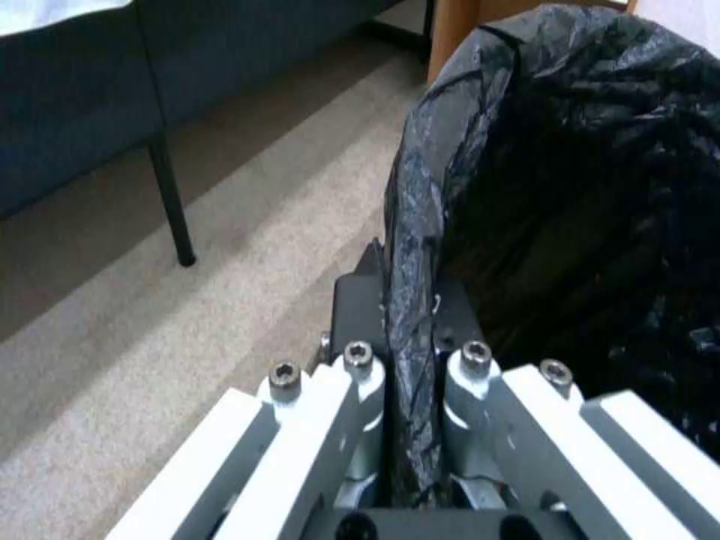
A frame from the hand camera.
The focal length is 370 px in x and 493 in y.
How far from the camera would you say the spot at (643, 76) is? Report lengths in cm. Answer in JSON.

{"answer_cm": 14.7}

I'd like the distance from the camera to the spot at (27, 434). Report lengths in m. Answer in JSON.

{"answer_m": 0.448}

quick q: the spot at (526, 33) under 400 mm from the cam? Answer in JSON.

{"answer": true}

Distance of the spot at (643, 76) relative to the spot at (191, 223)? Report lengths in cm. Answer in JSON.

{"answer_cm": 69.9}

